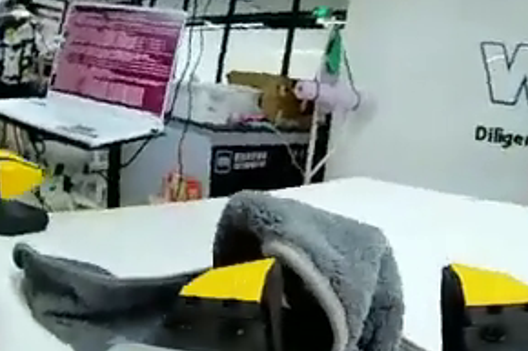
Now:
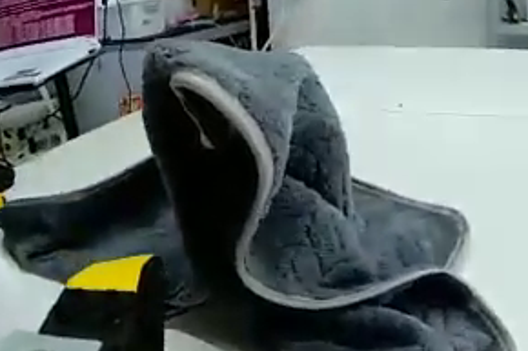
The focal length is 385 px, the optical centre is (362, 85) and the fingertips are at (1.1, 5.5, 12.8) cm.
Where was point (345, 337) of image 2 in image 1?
out of view
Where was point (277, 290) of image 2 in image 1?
out of view
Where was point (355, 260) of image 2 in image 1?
out of view
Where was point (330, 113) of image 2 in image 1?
[395, 286]
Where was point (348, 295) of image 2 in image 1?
out of view
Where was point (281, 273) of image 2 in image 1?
out of view
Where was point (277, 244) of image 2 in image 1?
out of view
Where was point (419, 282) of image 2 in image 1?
out of view
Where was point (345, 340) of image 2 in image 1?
out of view
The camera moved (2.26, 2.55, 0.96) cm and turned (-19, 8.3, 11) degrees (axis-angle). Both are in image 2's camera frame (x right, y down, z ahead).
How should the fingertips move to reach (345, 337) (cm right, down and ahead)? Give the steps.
In image 1: out of view, so can't triangulate
Estimated depth: about 17.1 cm
Right of the camera: about -0.9 cm
Down from the camera: about 13.3 cm
From the fingertips = (right, down, depth) - fingertips = (-0.9, 13.3, 17.1) - (1.1, 5.5, 12.8) = (-2.0, 7.8, 4.3) cm
Would the fingertips close on that exact spot? no
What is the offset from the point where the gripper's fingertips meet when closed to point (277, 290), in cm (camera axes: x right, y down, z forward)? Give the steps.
In image 1: out of view, so can't triangulate
Estimated depth: about 17.0 cm
Right of the camera: about -4.2 cm
Down from the camera: about 10.3 cm
From the fingertips = (right, down, depth) - fingertips = (-4.2, 10.3, 17.0) - (1.1, 5.5, 12.8) = (-5.3, 4.8, 4.2) cm
Would the fingertips close on that exact spot? no
